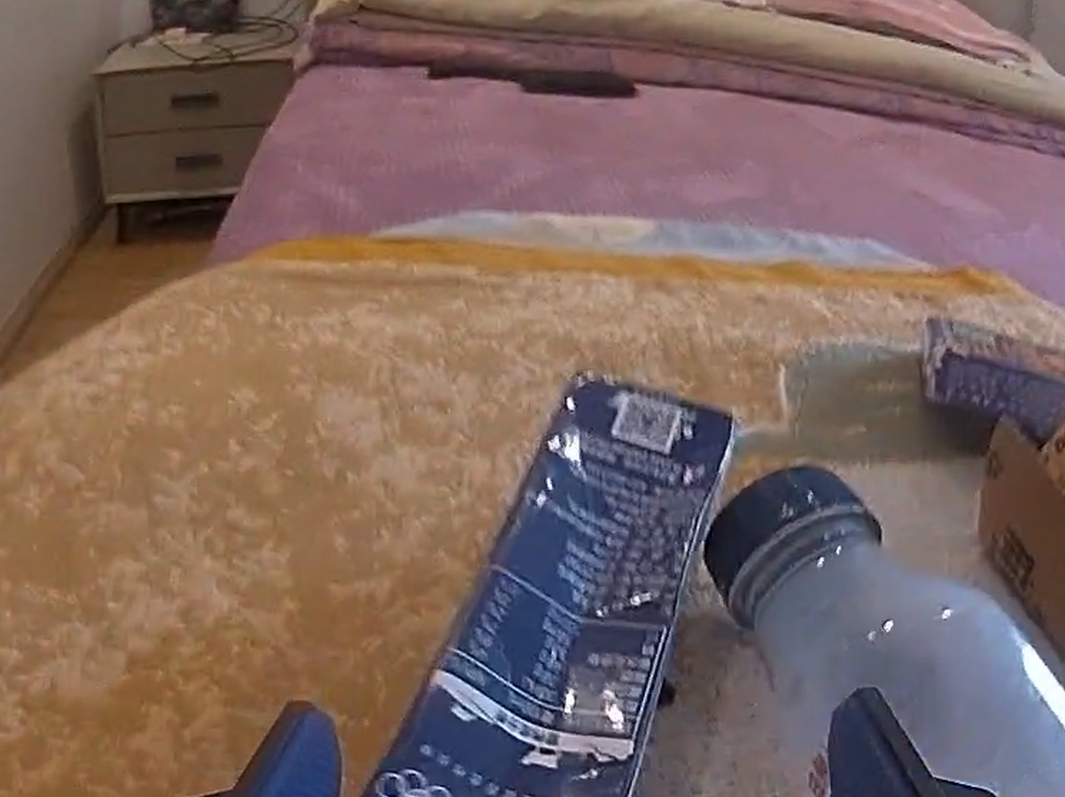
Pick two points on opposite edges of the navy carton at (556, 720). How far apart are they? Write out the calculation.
Actual size ~ 3.5 cm
Edges: (425, 680), (645, 748)
Apparent size = sqrt((645 - 425)**2 + (748 - 680)**2) = 230 px
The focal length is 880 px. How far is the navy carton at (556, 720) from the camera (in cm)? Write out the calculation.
Depth = focal length * actual size / apparent size = 880 * 3.5 / 230 = 13.4 cm
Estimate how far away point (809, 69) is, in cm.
143.6
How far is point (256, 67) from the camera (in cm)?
166.8
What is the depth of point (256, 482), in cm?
22.6
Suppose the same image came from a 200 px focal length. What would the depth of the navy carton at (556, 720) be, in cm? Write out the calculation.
Depth = focal length * actual size / apparent size = 200 * 3.5 / 230 = 3.0 cm
